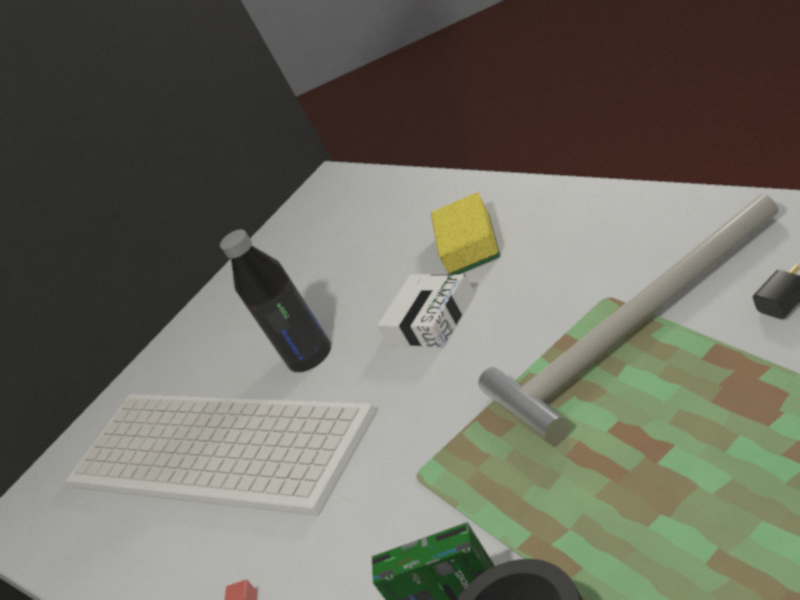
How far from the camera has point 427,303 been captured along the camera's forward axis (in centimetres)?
119.0

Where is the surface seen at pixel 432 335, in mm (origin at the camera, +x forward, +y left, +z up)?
(1167, -33, -36)

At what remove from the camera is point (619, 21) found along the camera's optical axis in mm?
2906

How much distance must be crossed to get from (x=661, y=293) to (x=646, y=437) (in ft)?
0.522

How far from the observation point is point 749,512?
85.9cm

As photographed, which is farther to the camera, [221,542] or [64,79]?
[64,79]

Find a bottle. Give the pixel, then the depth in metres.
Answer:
(276,304), 1.193 metres

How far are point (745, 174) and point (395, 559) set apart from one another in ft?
5.096

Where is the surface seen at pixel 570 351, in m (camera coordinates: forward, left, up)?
(1.042, -0.156, -0.047)

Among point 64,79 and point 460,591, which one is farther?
point 64,79

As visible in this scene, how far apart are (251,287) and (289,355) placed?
9.7 cm

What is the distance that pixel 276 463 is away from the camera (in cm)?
112.2

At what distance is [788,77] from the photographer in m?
2.395

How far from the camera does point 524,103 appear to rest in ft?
9.187

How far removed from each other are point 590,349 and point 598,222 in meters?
0.225

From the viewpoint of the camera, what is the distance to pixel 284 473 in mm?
1105

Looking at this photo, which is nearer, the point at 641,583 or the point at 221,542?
the point at 641,583

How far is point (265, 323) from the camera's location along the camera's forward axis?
3.966 feet

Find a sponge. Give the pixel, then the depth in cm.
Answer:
(464, 235), 124.8 cm
